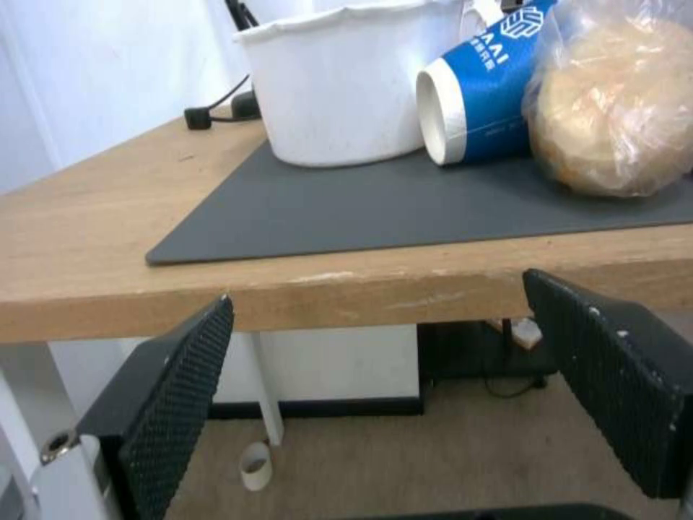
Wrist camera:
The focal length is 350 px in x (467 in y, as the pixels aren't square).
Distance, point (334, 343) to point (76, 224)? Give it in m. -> 0.793 meters
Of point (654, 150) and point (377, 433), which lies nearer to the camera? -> point (654, 150)
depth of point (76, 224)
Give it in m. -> 0.298 meters
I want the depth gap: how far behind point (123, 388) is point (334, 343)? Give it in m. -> 0.962 meters
